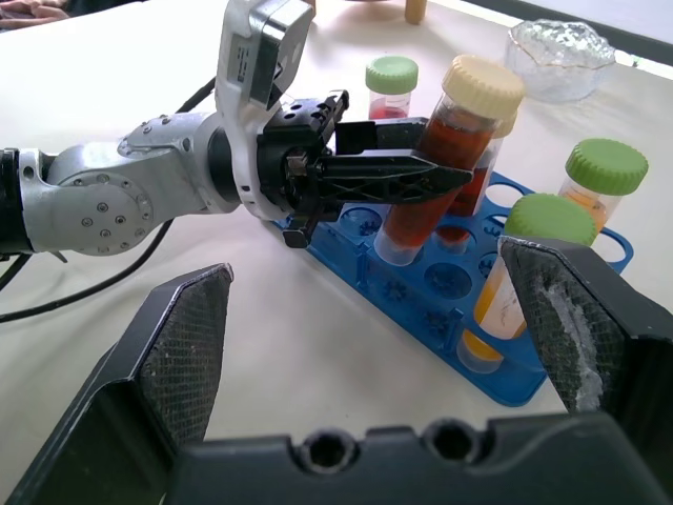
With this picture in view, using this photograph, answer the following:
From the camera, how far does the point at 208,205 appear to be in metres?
0.24

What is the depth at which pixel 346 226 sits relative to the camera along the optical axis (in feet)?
0.90

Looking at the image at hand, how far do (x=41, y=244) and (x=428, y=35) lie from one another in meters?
0.61

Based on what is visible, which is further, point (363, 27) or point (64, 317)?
point (363, 27)

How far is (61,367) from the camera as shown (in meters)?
0.25

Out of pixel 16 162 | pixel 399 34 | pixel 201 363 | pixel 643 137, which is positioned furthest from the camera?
pixel 399 34

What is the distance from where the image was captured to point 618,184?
7.38 inches

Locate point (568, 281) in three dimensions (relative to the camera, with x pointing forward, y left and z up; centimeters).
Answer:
(7.4, -4.3, -0.5)

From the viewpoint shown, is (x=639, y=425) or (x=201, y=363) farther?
(x=201, y=363)

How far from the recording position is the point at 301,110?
0.735 feet

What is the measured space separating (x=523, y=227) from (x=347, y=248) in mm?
118

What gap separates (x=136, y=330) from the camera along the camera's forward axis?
2.72 inches

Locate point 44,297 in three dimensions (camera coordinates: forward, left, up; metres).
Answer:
(0.281, 0.198, -0.031)

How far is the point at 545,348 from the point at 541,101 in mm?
507

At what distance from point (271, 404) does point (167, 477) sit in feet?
0.58

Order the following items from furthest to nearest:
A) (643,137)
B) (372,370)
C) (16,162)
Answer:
(643,137) > (372,370) > (16,162)

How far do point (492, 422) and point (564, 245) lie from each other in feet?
0.15

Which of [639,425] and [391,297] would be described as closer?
[639,425]

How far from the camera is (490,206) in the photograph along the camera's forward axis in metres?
0.27

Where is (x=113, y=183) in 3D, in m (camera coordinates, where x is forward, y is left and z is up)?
(0.215, 0.114, 0.036)

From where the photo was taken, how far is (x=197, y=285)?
85 mm

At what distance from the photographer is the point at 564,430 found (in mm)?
46
